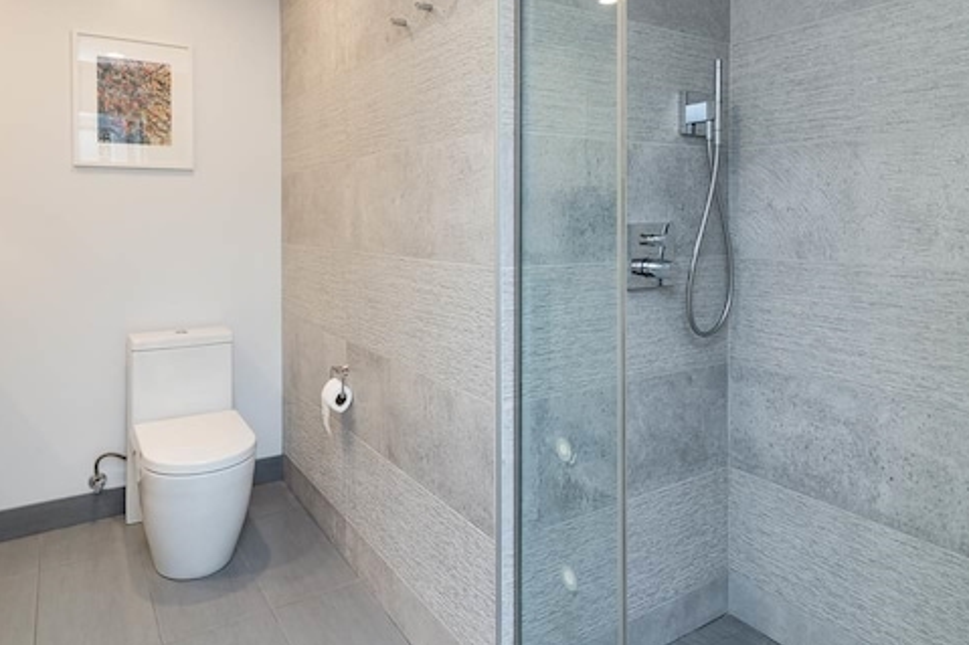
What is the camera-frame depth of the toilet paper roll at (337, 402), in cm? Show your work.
Edges: (351, 388), (323, 426)
True span across the line of sight ≈ 17.0 cm
Span in pixels = √((351 - 323)² + (426 - 388)²) = 47 px
Focal length ≈ 610 px
Depth = focal length · true span / span in pixels = 610 · 17.0 / 47 = 220.6 cm
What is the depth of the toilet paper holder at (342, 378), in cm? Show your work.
Edges: (339, 365), (343, 404)
True span across the line of sight ≈ 14.9 cm
Span in pixels = √((343 - 339)² + (404 - 365)²) = 39 px
Depth = focal length · true span / span in pixels = 610 · 14.9 / 39 = 233.1 cm
